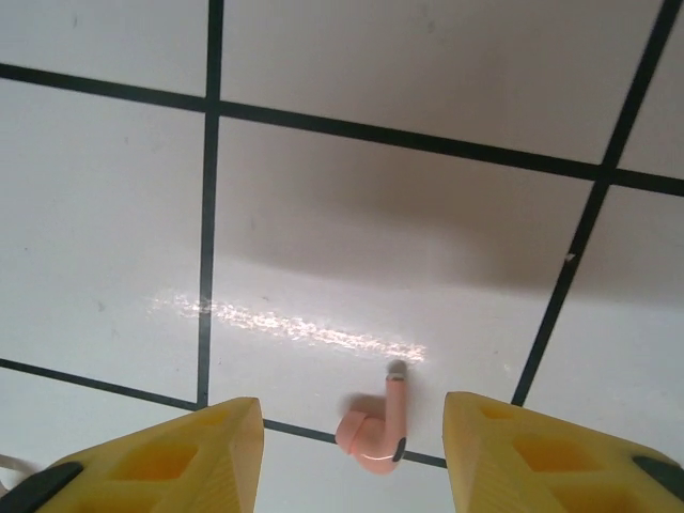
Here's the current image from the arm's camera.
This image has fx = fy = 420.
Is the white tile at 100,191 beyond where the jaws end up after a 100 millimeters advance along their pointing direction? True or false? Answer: False.
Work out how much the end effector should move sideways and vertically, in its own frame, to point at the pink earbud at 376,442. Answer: 0.9 centimeters right; 3.6 centimeters down.
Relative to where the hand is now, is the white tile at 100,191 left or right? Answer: Left.
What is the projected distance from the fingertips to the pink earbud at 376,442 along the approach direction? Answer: 2.3 centimeters.
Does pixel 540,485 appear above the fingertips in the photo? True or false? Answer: False.
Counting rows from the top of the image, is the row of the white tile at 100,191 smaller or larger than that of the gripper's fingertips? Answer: Smaller.
